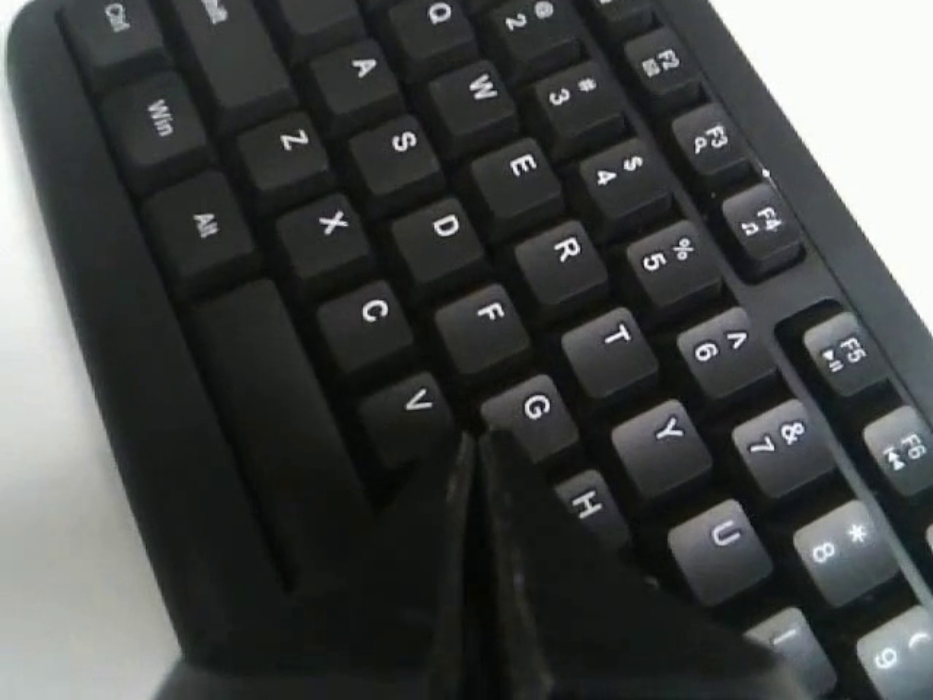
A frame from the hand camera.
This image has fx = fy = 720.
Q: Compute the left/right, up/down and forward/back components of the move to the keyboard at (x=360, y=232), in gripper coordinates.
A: 0.021 m to the left / 0.042 m up / 0.032 m forward
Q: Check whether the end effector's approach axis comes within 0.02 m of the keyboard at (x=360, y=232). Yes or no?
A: No
